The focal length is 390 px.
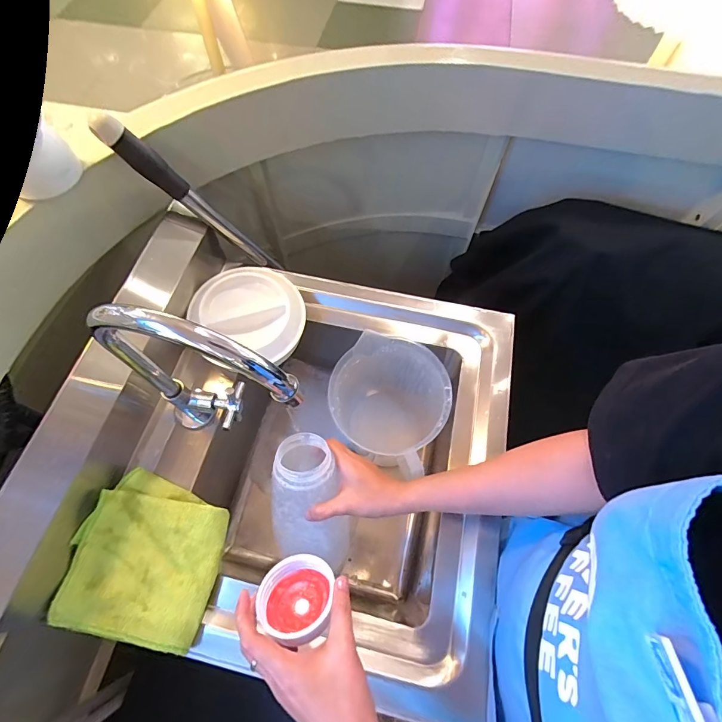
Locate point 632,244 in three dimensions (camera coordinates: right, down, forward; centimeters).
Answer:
(43.2, -18.4, 61.4)

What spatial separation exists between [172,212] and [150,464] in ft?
1.103

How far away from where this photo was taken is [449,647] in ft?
1.355

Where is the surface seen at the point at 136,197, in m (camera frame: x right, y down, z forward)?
(-0.283, -0.207, 0.488)

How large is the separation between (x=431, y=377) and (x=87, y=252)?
18.58 inches

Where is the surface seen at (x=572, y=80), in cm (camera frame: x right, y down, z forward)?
(28.3, -37.5, 51.6)

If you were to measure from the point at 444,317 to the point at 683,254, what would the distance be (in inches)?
15.53

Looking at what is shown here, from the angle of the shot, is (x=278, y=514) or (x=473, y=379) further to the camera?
(x=473, y=379)

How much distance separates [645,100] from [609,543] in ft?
1.977

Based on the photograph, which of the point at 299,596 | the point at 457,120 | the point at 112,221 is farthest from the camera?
the point at 457,120

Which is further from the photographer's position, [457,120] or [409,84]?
[457,120]

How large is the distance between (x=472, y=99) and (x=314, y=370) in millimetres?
510

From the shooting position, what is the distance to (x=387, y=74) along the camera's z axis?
1.727ft

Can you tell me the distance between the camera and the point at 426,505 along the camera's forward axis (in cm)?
41.6

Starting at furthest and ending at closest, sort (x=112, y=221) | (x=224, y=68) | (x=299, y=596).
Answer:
(x=224, y=68), (x=112, y=221), (x=299, y=596)

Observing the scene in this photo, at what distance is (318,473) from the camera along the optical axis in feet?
1.411

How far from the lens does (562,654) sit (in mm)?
270

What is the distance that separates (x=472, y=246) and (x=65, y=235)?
663mm

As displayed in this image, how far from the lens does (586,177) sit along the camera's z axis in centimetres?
68.1

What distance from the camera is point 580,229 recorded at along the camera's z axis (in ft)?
2.036

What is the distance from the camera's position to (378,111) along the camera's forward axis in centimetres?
57.4

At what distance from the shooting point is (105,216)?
0.474 meters
